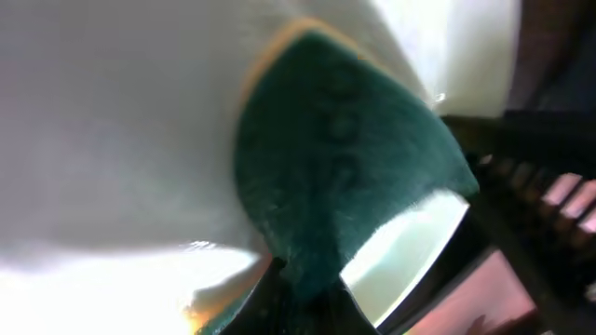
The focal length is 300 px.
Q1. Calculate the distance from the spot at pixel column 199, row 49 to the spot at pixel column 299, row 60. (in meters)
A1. About 0.032 m.

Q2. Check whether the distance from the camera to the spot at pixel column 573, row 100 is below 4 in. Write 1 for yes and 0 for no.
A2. 0

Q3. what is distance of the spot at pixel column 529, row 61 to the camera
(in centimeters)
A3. About 13.1 cm.

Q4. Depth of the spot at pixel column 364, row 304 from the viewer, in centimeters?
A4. About 15.0 cm.

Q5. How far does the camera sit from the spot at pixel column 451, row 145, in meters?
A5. About 0.101 m.

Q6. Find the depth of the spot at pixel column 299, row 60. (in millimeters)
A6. About 95 mm.

